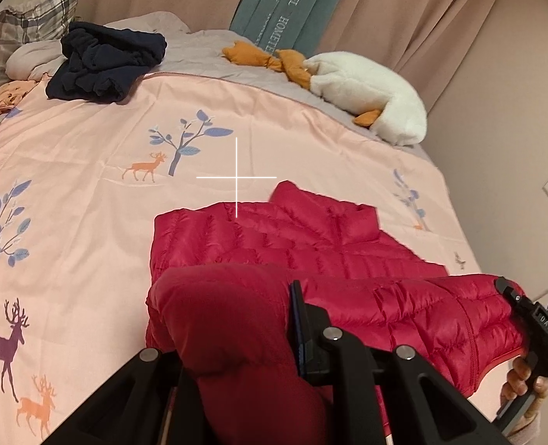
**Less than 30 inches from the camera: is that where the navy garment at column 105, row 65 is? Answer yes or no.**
Yes.

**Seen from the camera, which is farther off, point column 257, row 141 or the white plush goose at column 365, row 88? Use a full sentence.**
Of point column 257, row 141 and the white plush goose at column 365, row 88, the more remote from the camera is the white plush goose at column 365, row 88.

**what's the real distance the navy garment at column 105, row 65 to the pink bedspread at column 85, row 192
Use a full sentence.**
The estimated distance from the pink bedspread at column 85, row 192 to the navy garment at column 105, row 65 is 13.1 inches.

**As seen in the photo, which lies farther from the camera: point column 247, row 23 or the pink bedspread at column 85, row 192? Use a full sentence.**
Of point column 247, row 23 and the pink bedspread at column 85, row 192, the more remote from the camera is point column 247, row 23.

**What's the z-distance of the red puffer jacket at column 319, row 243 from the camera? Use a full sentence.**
The depth at the red puffer jacket at column 319, row 243 is 12.9 inches.

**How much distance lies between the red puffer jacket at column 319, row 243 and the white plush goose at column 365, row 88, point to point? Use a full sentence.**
The real-world distance between the red puffer jacket at column 319, row 243 and the white plush goose at column 365, row 88 is approximately 22.7 inches.

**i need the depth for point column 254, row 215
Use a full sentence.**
Point column 254, row 215 sits 11.8 inches from the camera.

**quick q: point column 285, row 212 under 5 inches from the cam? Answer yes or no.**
No.

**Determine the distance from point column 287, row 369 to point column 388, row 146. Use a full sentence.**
Measured in 3D, the distance from point column 287, row 369 to point column 388, row 146 is 29.4 inches.

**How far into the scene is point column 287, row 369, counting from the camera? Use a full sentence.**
Relative to the camera, point column 287, row 369 sits at a depth of 2.4 inches.

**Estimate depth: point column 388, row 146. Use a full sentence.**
In camera coordinates, point column 388, row 146 has a depth of 25.9 inches.

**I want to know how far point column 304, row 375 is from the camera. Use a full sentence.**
Point column 304, row 375 appears at a camera distance of 2.5 inches.

